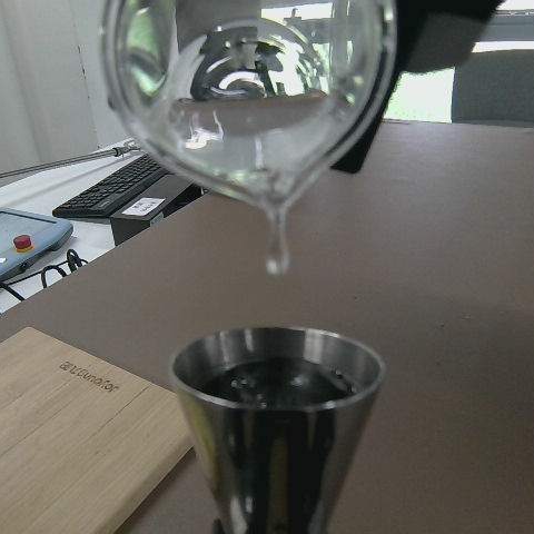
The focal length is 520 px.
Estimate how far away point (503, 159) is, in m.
0.93
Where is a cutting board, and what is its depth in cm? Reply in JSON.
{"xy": [43, 438], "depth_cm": 40.0}
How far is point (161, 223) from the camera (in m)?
0.79
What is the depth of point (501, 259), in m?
0.62
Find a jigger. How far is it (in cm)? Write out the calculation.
Position in the image: (276, 458)
Edges: (190, 430), (361, 430)
Size in pixels = 361 - 190 = 171 px
Actual size ≈ 3.6 cm
Depth = focal length * actual size / size in pixels = 520 * 3.6 / 171 = 10.9 cm
